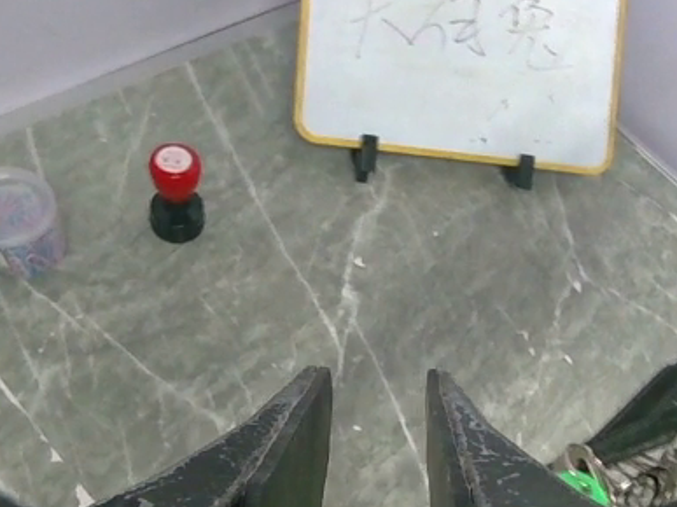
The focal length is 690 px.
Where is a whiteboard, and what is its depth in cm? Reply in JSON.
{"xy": [460, 37], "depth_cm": 60.2}
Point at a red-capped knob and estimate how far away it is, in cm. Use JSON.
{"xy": [175, 165], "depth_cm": 46.9}
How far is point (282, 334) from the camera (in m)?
0.509
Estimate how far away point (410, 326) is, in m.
0.541
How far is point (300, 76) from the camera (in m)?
0.570
